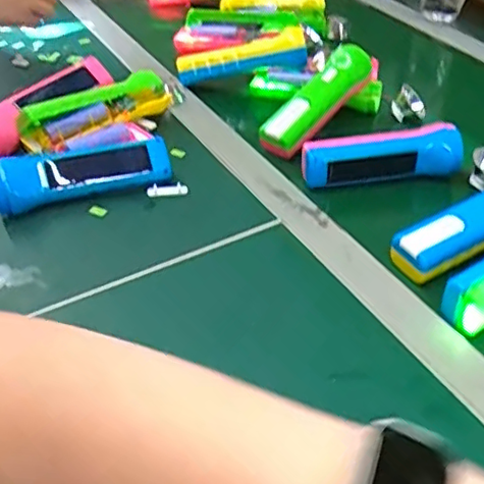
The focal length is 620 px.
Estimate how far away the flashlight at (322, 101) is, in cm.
66.7
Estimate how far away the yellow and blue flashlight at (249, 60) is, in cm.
72.2
